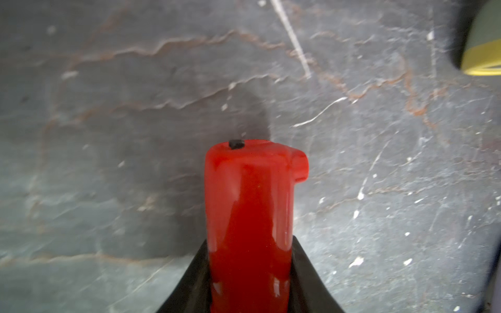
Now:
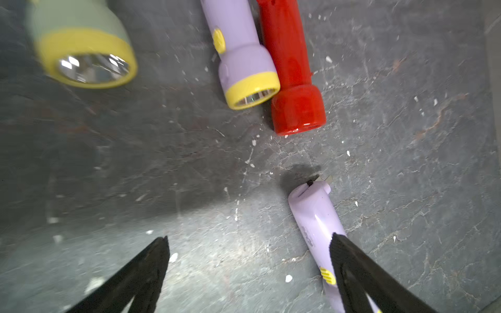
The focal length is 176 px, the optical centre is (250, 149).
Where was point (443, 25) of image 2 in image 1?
out of view
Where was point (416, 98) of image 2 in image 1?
out of view
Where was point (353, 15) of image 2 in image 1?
out of view
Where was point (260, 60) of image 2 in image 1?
out of view
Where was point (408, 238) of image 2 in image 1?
out of view
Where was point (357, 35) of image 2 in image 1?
out of view
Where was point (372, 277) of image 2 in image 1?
on the gripper
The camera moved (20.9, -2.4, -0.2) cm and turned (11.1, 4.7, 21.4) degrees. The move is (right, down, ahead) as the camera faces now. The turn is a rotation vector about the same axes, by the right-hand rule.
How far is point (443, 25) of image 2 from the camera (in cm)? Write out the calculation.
Match in image 1: out of view, so can't triangulate
Depth ≈ 28.2 cm
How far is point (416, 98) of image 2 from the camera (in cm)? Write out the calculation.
Match in image 1: out of view, so can't triangulate
Depth ≈ 24.9 cm
